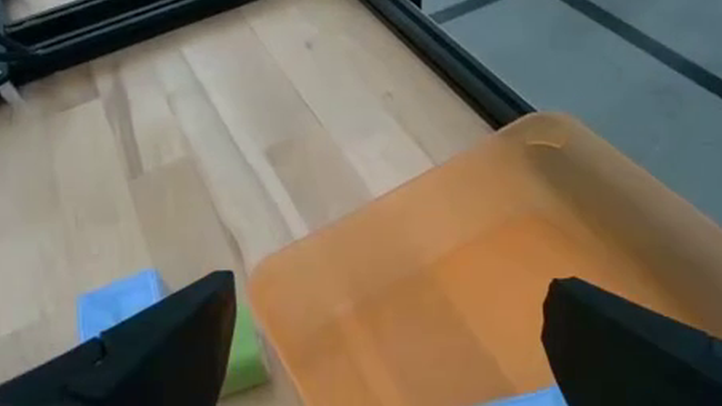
(1) Tell me how far into the scene the surface at (495, 267) sits, measured from the camera. (in cm)
Solution: 29.3 centimetres
(2) The surface at (13, 138) is it farther from camera than the orange tray at (475, 272)?
Solution: yes
(3) Now find how far the orange tray at (475, 272) is from the surface at (604, 272). (in cm)
Solution: 6.9 centimetres
